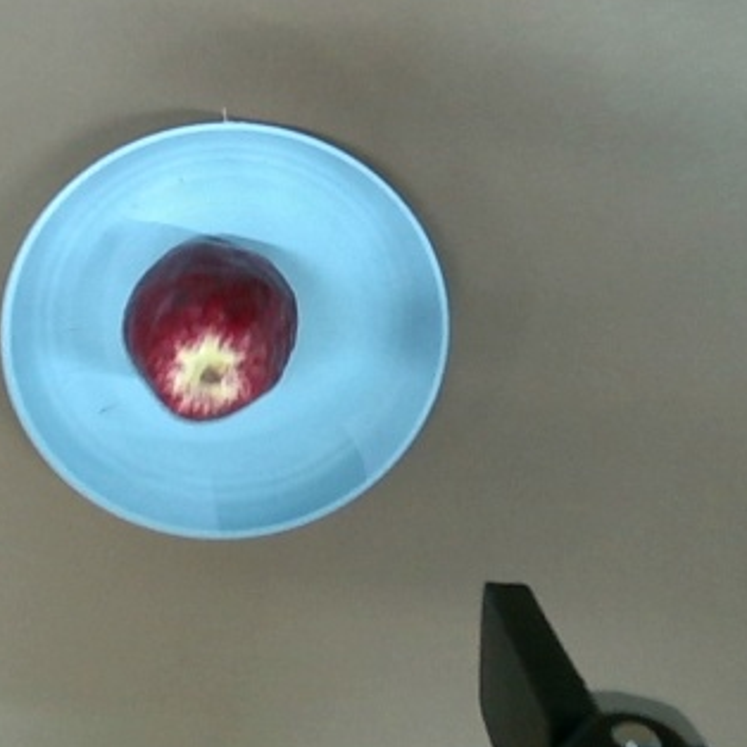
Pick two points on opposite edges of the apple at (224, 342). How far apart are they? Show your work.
Actual size ~ 7.0 cm
Edges: (151, 269), (271, 388)
Apparent size = sqrt((271 - 151)**2 + (388 - 269)**2) = 169 px
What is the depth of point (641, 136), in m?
0.42
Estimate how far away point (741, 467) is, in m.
0.49
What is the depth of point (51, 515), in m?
0.46
